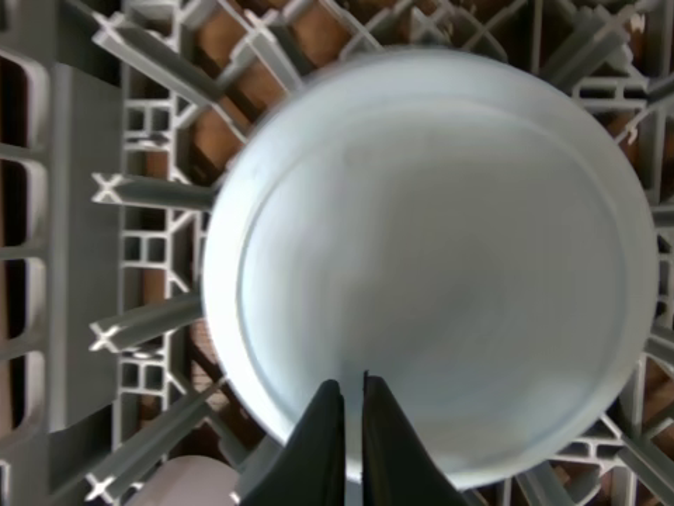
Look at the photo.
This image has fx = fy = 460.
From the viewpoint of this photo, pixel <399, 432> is 0.073 m away.
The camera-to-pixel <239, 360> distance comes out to 0.119 m.
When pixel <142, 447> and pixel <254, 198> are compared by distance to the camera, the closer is pixel <254, 198>.
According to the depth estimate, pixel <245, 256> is 0.117 m from the camera.
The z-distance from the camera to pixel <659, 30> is 0.197 m.
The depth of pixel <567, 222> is 0.112 m.
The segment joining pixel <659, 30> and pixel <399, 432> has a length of 0.221 m.
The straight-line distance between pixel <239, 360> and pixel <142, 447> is 0.098 m.
